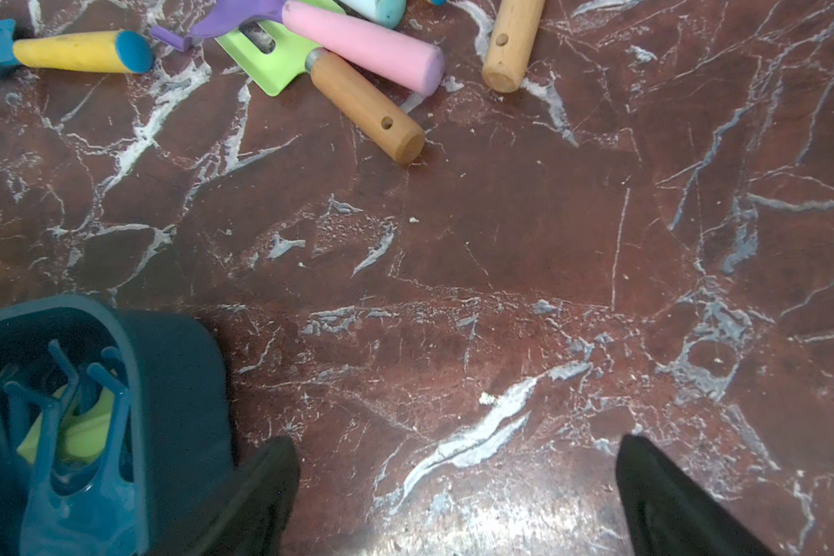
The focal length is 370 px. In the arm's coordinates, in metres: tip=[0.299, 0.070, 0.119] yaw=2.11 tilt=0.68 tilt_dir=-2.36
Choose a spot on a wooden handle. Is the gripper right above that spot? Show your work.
Wooden handle: at (392, 129)
Going straight down, the gripper lands at: (493, 385)
Error right in the picture: about -0.051 m
Error up in the picture: about 0.126 m
Picture right, in the arm's axes = (cos(yaw), sin(yaw)) = (cos(2.11), sin(2.11)) = (-0.513, 0.858)
Picture up, in the arm's axes = (-sin(yaw), cos(yaw)) = (-0.858, -0.513)
Move = error right * picture right + error up * picture up = -0.051 * (-0.513, 0.858) + 0.126 * (-0.858, -0.513) = (-0.082, -0.108) m
New position = tip + move = (0.299, 0.070) + (-0.082, -0.108) = (0.217, -0.038) m
Length of the move = sqrt((-0.082)^2 + (-0.108)^2) = 0.136 m
Lined up (within 0.02 m)? 0.136 >= 0.02, so no
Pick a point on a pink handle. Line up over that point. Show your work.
Pink handle: at (395, 56)
Going straight down, the gripper lands at: (493, 385)
Error right in the picture: about -0.051 m
Error up in the picture: about 0.167 m
Picture right, in the arm's axes = (cos(yaw), sin(yaw)) = (cos(2.11), sin(2.11)) = (-0.513, 0.858)
Picture up, in the arm's axes = (-sin(yaw), cos(yaw)) = (-0.858, -0.513)
Move = error right * picture right + error up * picture up = -0.051 * (-0.513, 0.858) + 0.167 * (-0.858, -0.513) = (-0.117, -0.129) m
New position = tip + move = (0.299, 0.070) + (-0.117, -0.129) = (0.182, -0.059) m
Length of the move = sqrt((-0.117)^2 + (-0.129)^2) = 0.174 m
Lined up already (within 0.02 m)? 0.174 >= 0.02, so no
